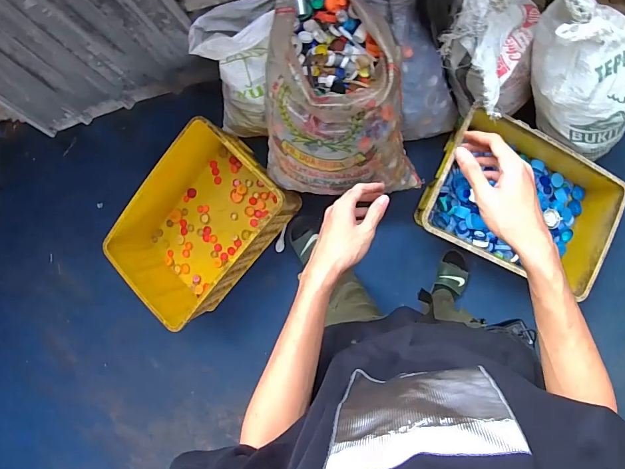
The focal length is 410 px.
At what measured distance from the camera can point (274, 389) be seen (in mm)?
458

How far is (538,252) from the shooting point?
1.251 feet

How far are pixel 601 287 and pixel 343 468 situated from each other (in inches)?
59.80

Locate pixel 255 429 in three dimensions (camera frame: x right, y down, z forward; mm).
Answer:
(-73, 231, 444)

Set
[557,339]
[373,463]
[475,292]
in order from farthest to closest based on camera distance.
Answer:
[475,292]
[557,339]
[373,463]

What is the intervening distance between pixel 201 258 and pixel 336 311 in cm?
92.9

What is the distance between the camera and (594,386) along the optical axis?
1.134 feet

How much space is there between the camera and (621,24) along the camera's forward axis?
75.4cm

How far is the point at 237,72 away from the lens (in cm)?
116.4

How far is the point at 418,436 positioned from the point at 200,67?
60.74 inches

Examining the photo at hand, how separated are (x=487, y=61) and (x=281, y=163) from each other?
0.640m

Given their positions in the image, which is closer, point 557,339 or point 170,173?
point 557,339

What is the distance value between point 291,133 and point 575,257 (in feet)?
3.430

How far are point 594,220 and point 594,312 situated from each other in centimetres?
40.4

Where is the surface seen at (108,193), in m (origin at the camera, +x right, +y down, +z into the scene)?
(-0.976, -0.176, 1.766)

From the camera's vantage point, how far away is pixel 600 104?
0.850 m

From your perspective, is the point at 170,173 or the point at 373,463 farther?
the point at 170,173

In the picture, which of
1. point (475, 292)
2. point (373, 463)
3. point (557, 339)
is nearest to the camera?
point (373, 463)

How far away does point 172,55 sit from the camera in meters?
1.345

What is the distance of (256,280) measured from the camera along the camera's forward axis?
1598mm

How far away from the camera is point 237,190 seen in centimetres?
155.5

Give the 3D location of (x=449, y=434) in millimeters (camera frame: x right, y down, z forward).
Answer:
(94, 148, 260)
